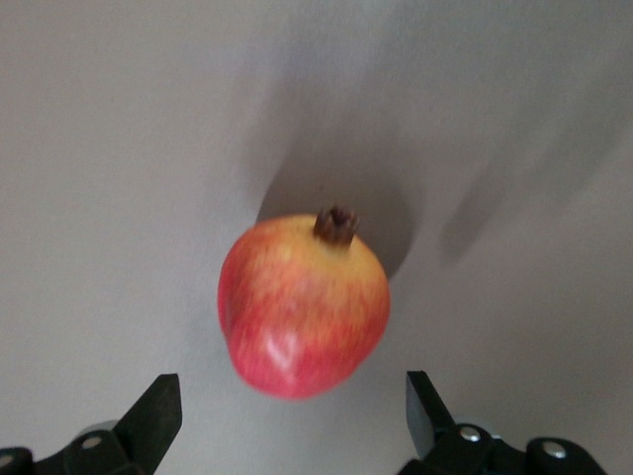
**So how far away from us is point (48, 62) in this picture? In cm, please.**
Around 17.8 cm

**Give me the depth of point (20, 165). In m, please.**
Around 0.201 m

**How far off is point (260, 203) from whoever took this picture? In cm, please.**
Around 19.4 cm

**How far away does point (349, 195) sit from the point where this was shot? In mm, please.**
Around 189 mm

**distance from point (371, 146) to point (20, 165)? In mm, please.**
Around 184 mm

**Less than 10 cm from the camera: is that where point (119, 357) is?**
No

